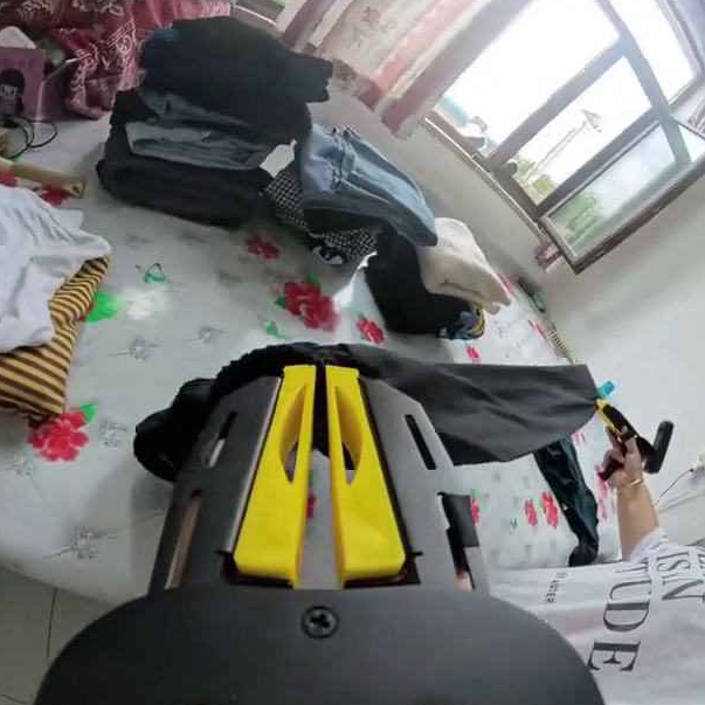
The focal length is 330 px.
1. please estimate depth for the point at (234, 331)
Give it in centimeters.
I'd estimate 56.5 centimeters.
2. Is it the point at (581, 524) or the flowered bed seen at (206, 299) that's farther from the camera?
My answer is the point at (581, 524).
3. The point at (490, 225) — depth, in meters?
That's 2.099 meters.
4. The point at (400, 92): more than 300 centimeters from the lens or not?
Nope.
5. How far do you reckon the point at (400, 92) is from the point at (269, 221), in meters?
About 1.286 meters apart.
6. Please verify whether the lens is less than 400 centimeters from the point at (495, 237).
Yep.
